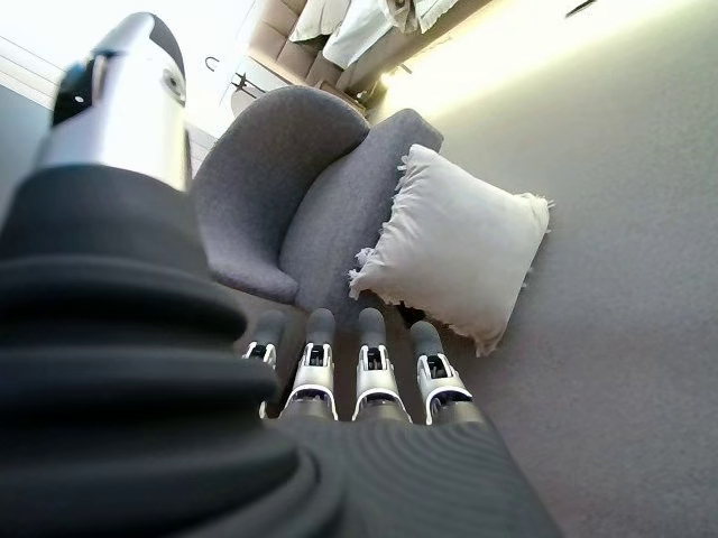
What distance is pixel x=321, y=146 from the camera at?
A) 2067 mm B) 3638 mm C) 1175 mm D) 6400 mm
C
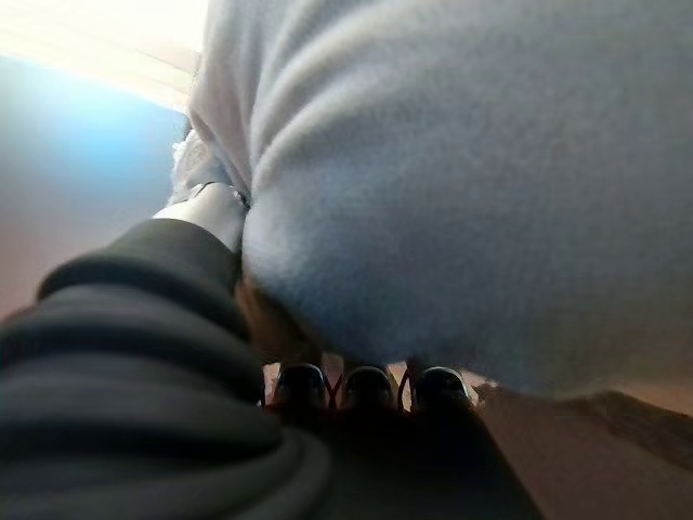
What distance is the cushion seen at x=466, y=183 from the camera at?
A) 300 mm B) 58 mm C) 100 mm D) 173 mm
B
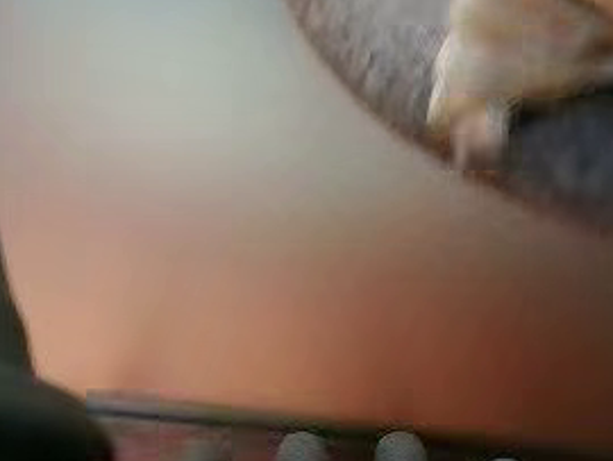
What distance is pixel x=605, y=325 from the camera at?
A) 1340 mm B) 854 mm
B
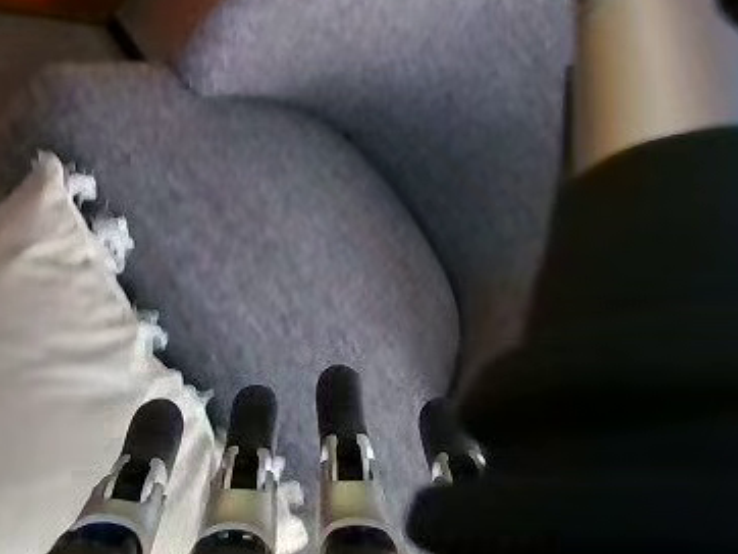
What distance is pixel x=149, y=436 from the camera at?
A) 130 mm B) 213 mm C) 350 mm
A
